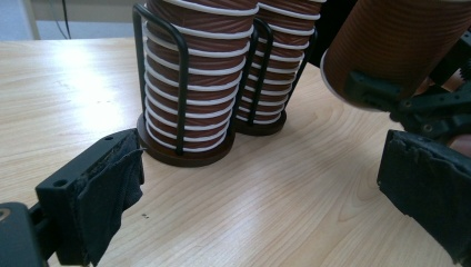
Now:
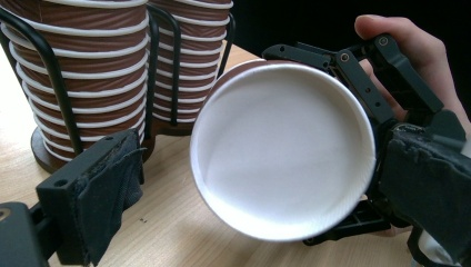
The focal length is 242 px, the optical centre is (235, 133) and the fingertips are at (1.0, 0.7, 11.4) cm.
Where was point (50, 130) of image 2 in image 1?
[159, 117]
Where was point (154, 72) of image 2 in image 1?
[247, 75]
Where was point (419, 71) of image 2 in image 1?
out of view
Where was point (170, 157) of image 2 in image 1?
[247, 153]
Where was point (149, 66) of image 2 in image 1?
[243, 69]
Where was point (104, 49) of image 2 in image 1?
[222, 50]
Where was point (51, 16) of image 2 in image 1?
[191, 21]
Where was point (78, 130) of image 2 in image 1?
[184, 119]
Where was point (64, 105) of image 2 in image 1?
[181, 96]
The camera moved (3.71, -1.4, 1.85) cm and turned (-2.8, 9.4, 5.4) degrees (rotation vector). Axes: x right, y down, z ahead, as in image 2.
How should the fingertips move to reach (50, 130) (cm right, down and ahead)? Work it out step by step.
Match in image 1: (159, 117)
Lens distortion: small
Without the rotation = (159, 117) rotated by (2.8, -9.4, -5.4) degrees = (110, 113)
Shift in x = 110 - 50 = 60 px
Pixels from centre = 110 - 235 = -125 px
Depth = (focal length · move right - pixels from centre · move ahead) / shift = (242 · 3.71 - (-125) · 1.85) / 60 = (897.82 - (-231.25)) / 60 = 1129.07 / 60 = 18.8 cm
Right of the camera ≈ -14.6 cm
Down from the camera ≈ -0.2 cm
From the fingertips = (right, down, depth) - fingertips = (-14.6, -0.2, 18.8) - (1.0, 0.7, 11.4) = (-15.6, -0.9, 7.4) cm
Between the fingers? no
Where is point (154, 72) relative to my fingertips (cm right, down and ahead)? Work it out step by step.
Match in image 1: (247, 75)
Lens distortion: small
Without the rotation = (247, 75) rotated by (2.8, -9.4, -5.4) degrees = (201, 63)
Shift in x = 201 - 154 = 47 px
Pixels from centre = 201 - 235 = -34 px
Depth = (focal length · move right - pixels from centre · move ahead) / shift = (242 · 3.71 - (-34) · 1.85) / 47 = (897.82 - (-62.9)) / 47 = 960.72 / 47 = 20.4 cm
Right of the camera = (x - centre x) · depth / focal length = (154 - 235) · 20.4 / 242 = -6.8 cm
Down from the camera = (y - centre y) · depth / focal length = (72 - 133) · 20.4 / 242 = -5.1 cm
From the fingertips = (right, down, depth) - fingertips = (-6.8, -5.1, 20.4) - (1.0, 0.7, 11.4) = (-7.8, -5.8, 9.0) cm
Between the fingers? no
